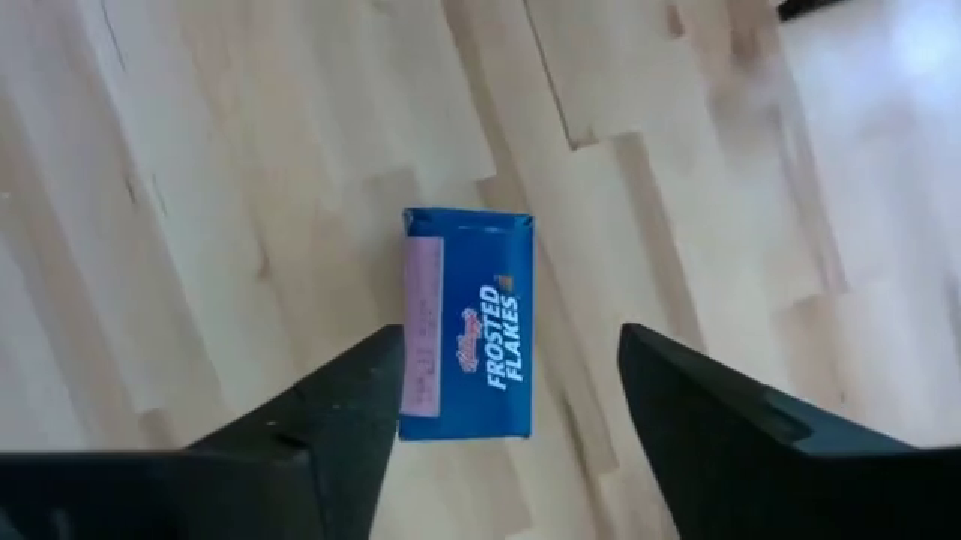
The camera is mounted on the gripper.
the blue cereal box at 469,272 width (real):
3.9 cm.
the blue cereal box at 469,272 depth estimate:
14.8 cm.
